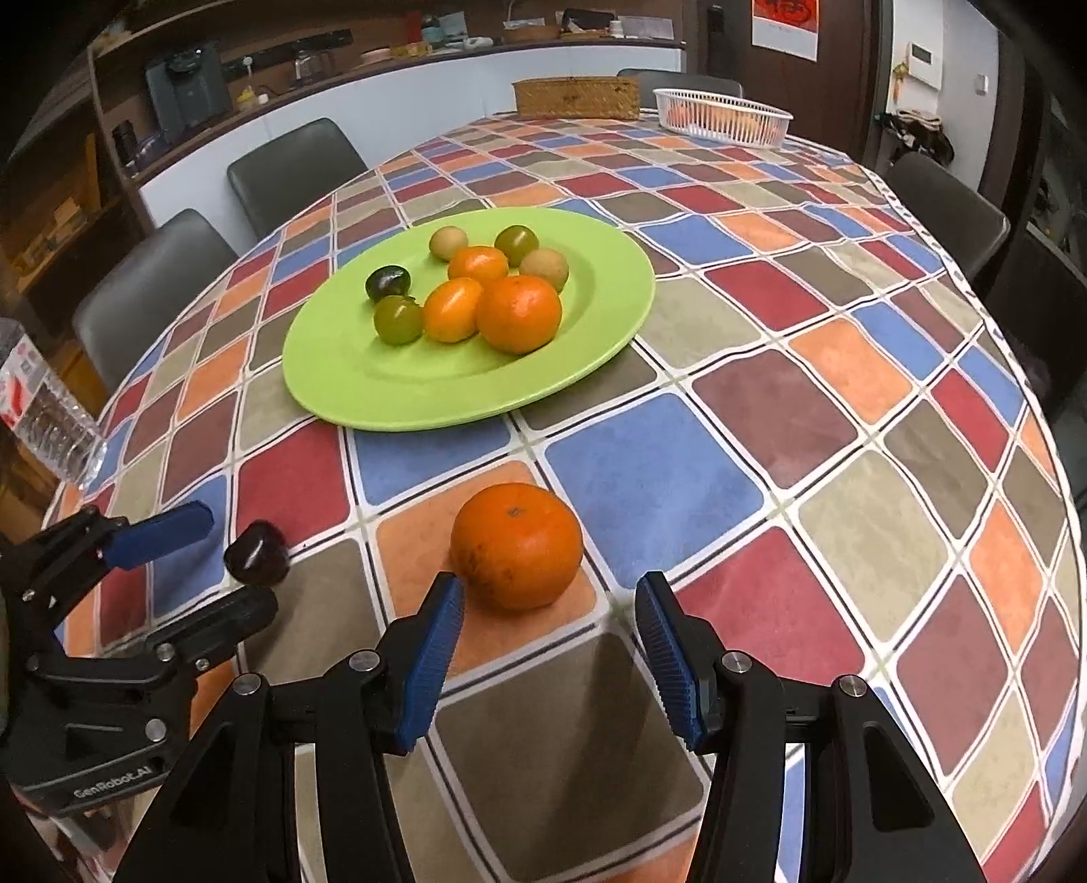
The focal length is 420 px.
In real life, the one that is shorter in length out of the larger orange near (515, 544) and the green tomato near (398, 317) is the green tomato.
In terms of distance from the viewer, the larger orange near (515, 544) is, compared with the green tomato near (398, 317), closer.
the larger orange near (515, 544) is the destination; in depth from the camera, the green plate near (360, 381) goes closer
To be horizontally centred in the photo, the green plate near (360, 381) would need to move right.
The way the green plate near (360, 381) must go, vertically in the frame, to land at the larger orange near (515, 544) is down.
